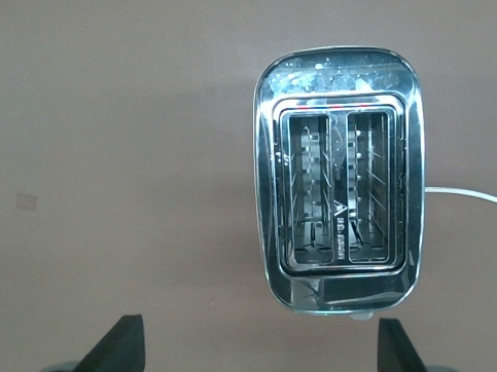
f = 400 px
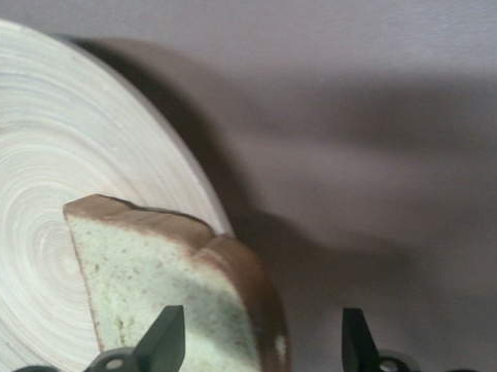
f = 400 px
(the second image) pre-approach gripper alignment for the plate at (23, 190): left: 6.1 in and up: 1.8 in
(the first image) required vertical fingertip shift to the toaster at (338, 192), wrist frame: up: 1.0 in
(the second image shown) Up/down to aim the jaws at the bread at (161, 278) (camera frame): up
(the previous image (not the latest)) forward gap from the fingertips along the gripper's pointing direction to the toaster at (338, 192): 8.2 in
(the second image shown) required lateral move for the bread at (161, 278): left
